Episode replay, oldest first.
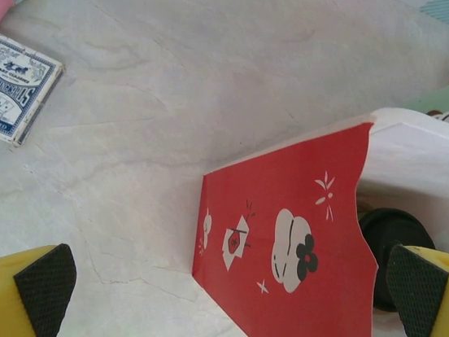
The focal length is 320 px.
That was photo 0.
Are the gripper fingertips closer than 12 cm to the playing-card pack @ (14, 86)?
No

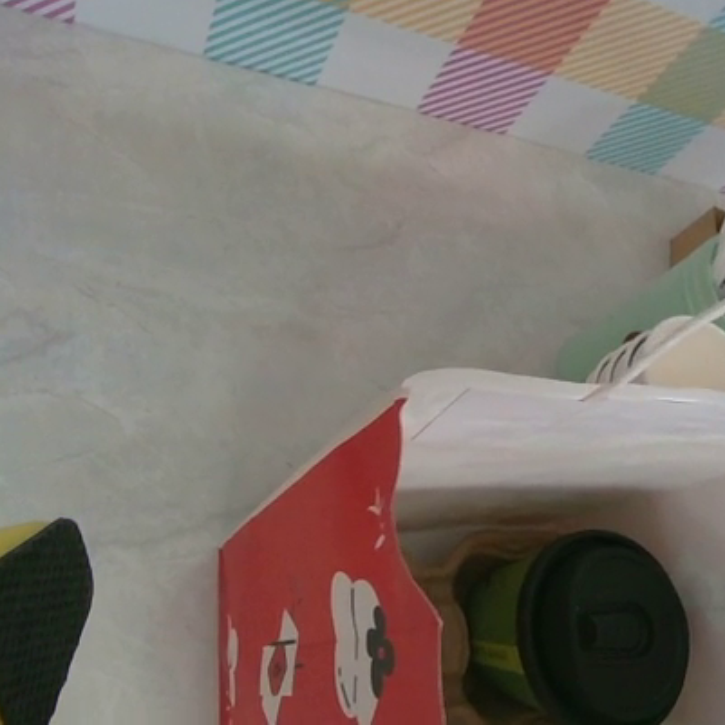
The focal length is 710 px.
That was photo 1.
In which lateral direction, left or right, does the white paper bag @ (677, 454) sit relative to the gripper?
Right

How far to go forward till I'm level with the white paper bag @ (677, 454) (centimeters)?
16.4 cm

